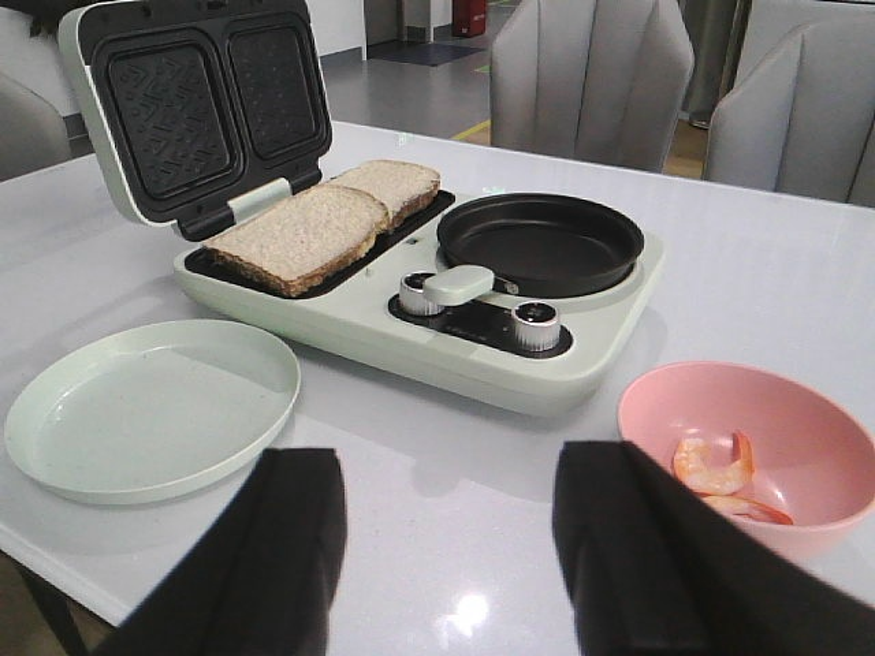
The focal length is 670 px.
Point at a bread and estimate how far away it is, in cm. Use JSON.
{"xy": [317, 231], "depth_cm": 54.7}
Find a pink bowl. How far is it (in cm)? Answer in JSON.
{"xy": [812, 451], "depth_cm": 38.8}
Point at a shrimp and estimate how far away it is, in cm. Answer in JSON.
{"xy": [703, 479], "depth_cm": 39.5}
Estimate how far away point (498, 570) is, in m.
0.360
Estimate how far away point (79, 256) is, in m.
0.682
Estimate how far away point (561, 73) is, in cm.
175.2
